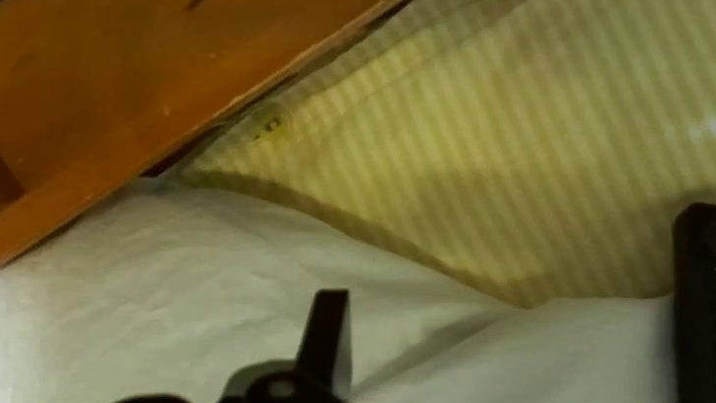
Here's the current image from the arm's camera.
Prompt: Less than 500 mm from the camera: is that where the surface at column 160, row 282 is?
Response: Yes.

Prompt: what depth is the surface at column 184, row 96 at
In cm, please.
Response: Roughly 22.7 cm from the viewpoint.

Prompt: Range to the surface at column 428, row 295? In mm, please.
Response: It's 272 mm away.

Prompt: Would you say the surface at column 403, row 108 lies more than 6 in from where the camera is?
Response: Yes.

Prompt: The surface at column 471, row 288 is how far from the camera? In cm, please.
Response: I'd estimate 31.1 cm.

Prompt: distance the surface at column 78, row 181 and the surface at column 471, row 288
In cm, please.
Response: Close to 16.2 cm.

